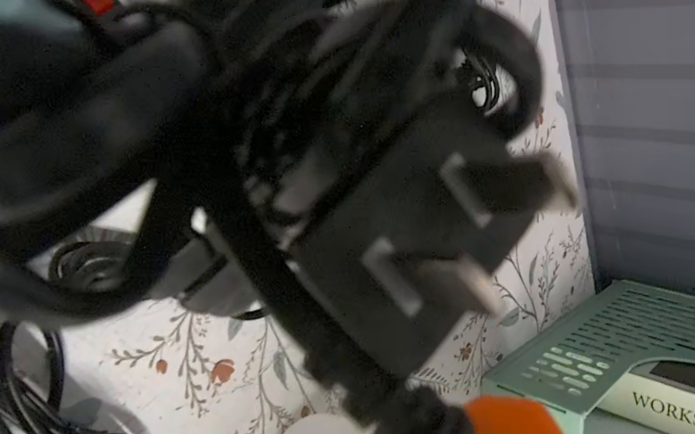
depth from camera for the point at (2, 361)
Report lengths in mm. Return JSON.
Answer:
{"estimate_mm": 223}
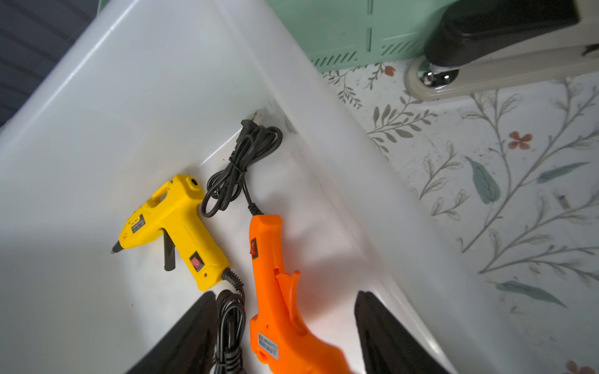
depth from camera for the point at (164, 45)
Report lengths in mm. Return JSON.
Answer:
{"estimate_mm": 142}
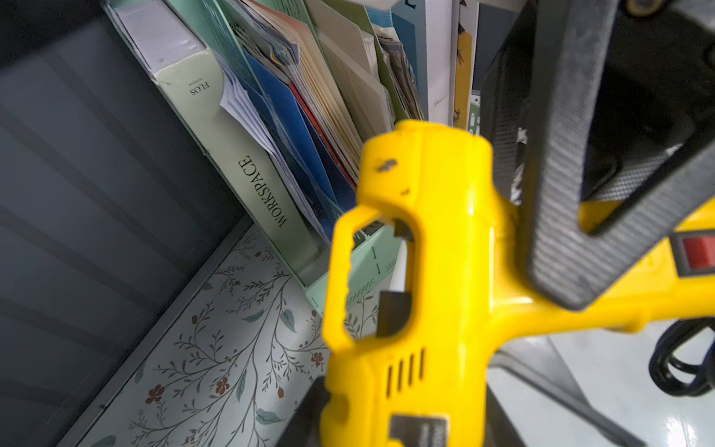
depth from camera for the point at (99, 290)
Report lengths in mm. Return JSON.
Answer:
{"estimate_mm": 402}
